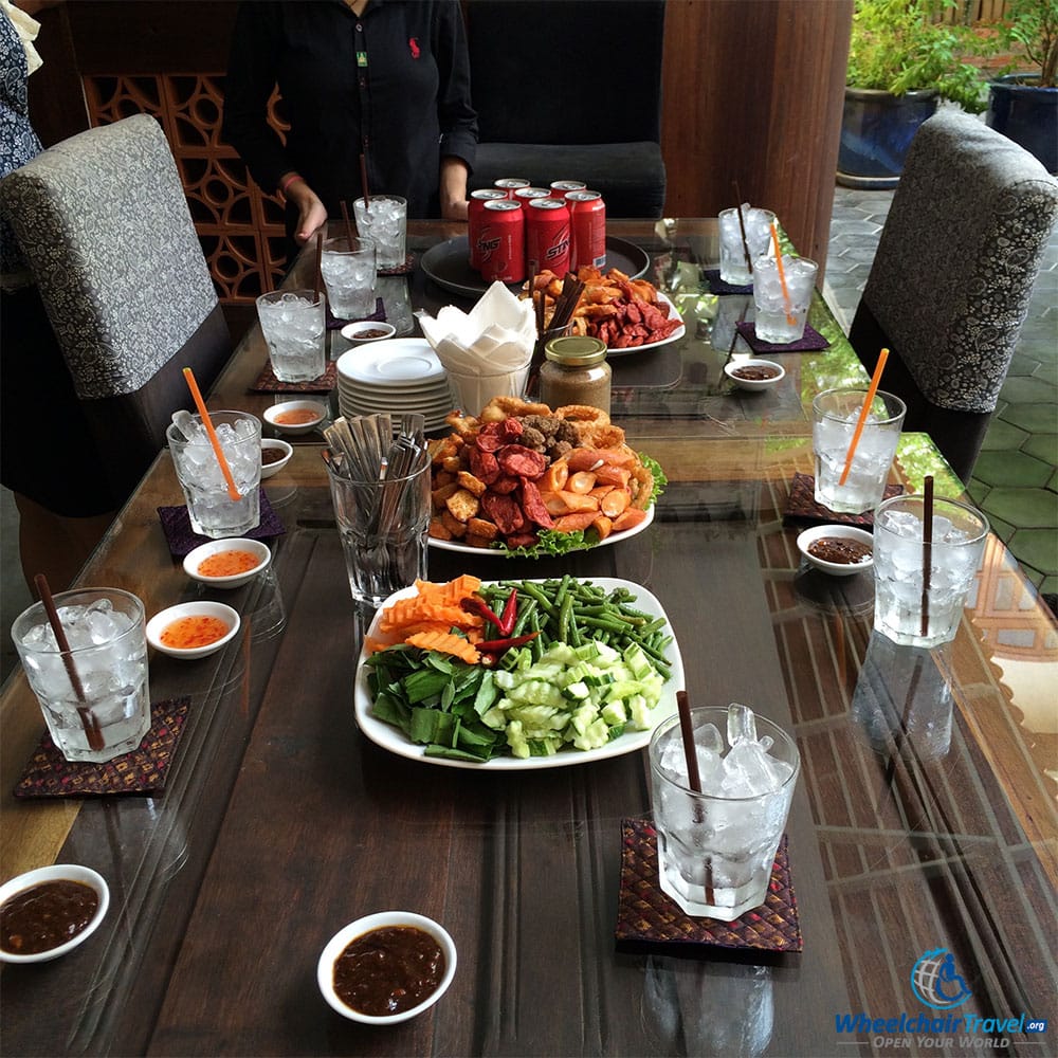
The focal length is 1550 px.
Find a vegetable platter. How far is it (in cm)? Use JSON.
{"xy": [522, 674], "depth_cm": 100.6}
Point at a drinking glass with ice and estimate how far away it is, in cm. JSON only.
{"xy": [724, 807], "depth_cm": 87.1}
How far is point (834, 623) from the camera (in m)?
1.13
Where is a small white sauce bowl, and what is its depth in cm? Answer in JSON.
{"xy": [366, 928], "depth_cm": 88.0}
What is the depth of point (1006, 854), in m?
0.92
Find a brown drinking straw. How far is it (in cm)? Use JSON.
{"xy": [69, 662], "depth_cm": 98.8}
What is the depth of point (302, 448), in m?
1.42
